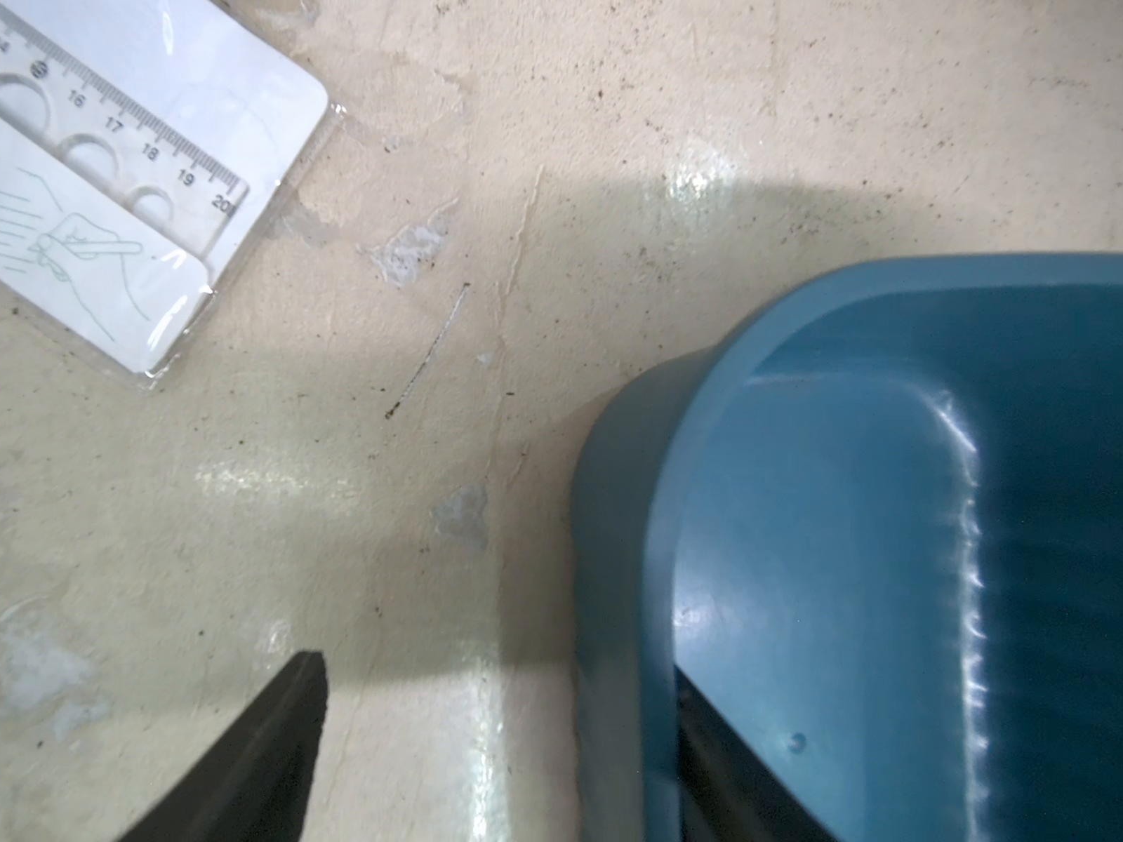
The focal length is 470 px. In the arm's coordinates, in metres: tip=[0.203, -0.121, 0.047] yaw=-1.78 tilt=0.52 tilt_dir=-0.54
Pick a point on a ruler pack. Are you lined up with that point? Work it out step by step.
Ruler pack: at (88, 138)
Spot straight below the gripper: (469, 610)
Error right in the picture ≈ -0.088 m
Error up in the picture ≈ 0.110 m
Picture right, in the arm's axes = (cos(yaw), sin(yaw)) = (cos(-1.78), sin(-1.78)) = (-0.208, -0.978)
Picture up, in the arm's axes = (-sin(yaw), cos(yaw)) = (0.978, -0.208)
Move = error right · picture right + error up · picture up = -0.088 · (-0.208, -0.978) + 0.110 · (0.978, -0.208) = (0.126, 0.063) m
New position = tip + move = (0.203, -0.121) + (0.126, 0.063) = (0.329, -0.058) m
Length of the move = √(0.126² + 0.063²) = 0.141 m
Lined up (within 0.02 m)? 0.141 ≥ 0.02, so no
